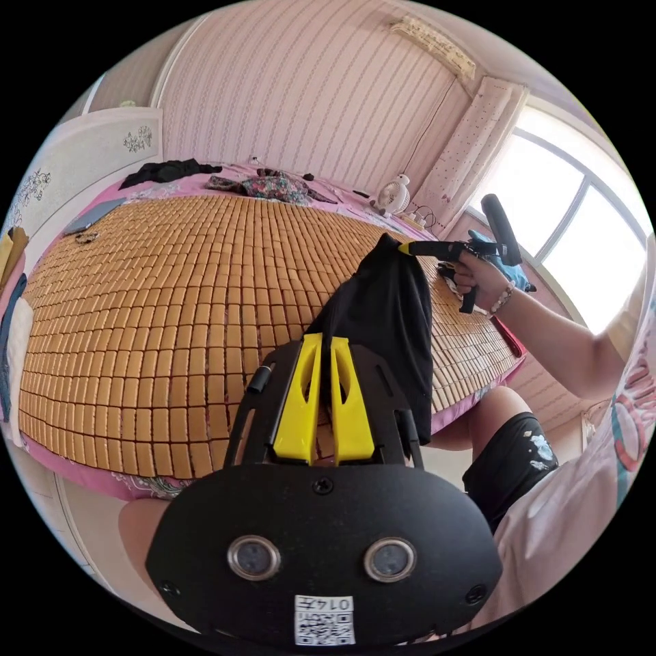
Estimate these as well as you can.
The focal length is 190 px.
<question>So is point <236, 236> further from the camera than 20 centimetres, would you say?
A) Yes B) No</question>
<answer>A)</answer>
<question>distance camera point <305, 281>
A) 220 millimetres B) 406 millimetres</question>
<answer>B)</answer>
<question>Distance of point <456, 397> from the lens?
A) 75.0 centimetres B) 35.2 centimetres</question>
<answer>B)</answer>
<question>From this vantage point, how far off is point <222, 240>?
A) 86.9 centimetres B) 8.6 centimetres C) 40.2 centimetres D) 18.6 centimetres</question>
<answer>C)</answer>
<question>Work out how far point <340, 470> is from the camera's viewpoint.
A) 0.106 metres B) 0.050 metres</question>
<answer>B)</answer>
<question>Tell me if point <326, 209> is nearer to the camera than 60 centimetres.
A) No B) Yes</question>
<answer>A)</answer>
